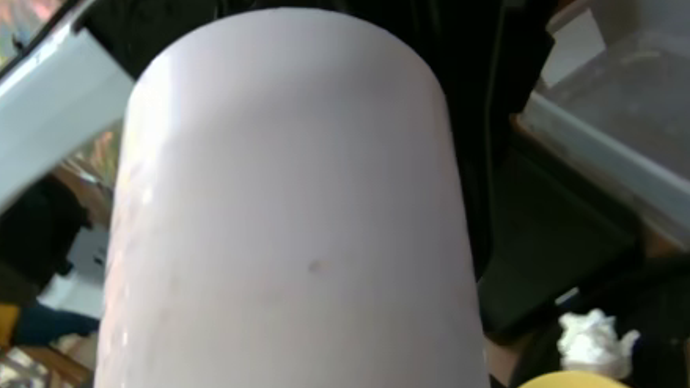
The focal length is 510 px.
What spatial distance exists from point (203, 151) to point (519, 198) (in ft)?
2.03

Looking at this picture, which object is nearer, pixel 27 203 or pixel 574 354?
pixel 27 203

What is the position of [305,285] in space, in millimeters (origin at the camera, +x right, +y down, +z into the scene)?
(-5, 12, 67)

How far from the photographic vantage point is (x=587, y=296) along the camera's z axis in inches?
20.03

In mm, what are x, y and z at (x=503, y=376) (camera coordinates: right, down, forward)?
(153, 178, 515)

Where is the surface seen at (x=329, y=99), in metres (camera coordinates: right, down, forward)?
(-0.003, -0.015, 0.082)

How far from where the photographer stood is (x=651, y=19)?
678mm

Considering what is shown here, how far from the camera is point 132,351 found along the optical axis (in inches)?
2.63

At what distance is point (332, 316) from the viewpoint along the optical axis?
0.07m

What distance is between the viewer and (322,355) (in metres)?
0.06

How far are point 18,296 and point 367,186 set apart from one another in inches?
14.51

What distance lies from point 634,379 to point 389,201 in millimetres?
471

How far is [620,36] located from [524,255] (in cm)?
32.5

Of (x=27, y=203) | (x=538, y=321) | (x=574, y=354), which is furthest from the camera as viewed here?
(x=538, y=321)

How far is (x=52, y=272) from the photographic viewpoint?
0.35 m

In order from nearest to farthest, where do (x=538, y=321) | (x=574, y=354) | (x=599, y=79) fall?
(x=574, y=354)
(x=538, y=321)
(x=599, y=79)

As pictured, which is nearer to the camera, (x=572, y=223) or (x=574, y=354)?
(x=574, y=354)

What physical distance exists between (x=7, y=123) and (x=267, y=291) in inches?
10.67

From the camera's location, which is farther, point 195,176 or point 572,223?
point 572,223

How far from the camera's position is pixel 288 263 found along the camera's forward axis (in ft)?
0.22

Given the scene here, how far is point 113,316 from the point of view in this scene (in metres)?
0.07

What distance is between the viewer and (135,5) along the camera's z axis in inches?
8.53

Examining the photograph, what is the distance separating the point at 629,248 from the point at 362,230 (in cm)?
52.9
